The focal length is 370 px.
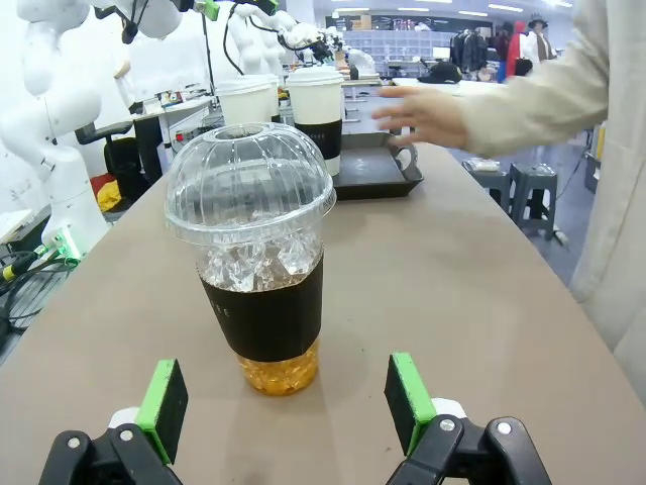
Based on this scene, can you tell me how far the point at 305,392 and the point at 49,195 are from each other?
0.75m

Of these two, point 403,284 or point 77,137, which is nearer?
point 403,284

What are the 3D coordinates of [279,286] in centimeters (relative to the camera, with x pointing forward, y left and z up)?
(18.6, 2.3, -1.8)

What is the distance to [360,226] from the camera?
0.45 meters

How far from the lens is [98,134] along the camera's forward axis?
2611 millimetres

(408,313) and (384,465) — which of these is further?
(408,313)

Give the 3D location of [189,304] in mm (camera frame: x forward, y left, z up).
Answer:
(348, 135, -53)

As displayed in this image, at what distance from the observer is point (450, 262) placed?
37.2cm

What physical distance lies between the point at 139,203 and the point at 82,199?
0.23m

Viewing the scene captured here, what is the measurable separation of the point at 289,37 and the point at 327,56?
30.9cm

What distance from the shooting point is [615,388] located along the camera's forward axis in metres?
0.20

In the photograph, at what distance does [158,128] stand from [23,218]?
217.8 cm

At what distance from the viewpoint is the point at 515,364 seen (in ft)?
0.81

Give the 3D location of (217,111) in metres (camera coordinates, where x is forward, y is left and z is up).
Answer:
(2.344, 0.737, 0.974)

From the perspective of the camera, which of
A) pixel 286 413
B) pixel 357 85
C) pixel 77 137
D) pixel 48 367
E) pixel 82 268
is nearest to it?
pixel 286 413

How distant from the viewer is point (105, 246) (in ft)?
1.55

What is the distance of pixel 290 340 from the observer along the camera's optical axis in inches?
8.30

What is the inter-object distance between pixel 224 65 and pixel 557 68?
8.120 feet

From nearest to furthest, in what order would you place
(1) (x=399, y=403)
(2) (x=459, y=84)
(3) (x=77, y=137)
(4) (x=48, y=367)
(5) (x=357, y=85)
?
(1) (x=399, y=403) < (4) (x=48, y=367) < (2) (x=459, y=84) < (5) (x=357, y=85) < (3) (x=77, y=137)

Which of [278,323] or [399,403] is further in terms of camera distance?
[278,323]

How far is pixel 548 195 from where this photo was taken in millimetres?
2108

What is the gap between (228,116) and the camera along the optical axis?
0.53 metres

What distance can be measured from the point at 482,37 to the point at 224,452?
7.13 meters
